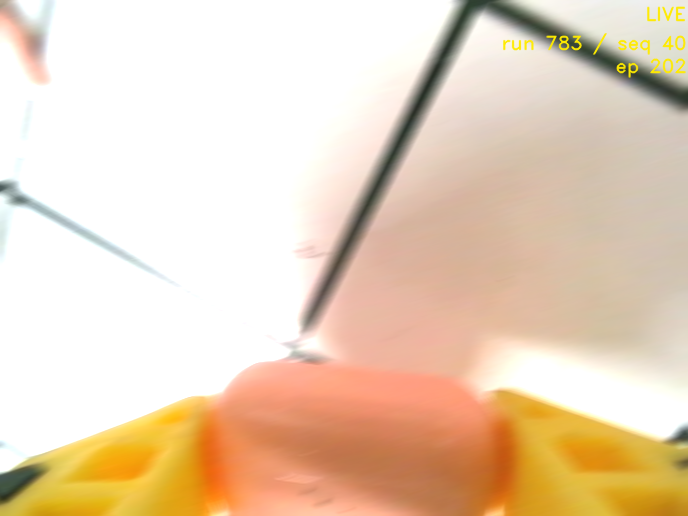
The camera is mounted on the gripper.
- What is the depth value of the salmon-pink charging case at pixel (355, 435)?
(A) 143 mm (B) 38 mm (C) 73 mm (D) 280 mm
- (C) 73 mm
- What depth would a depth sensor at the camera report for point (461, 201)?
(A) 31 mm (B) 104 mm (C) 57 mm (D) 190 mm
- (B) 104 mm
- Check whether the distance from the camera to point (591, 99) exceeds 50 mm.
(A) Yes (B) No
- (A) Yes
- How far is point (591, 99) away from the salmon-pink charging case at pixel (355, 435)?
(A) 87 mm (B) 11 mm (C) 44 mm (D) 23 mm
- (A) 87 mm
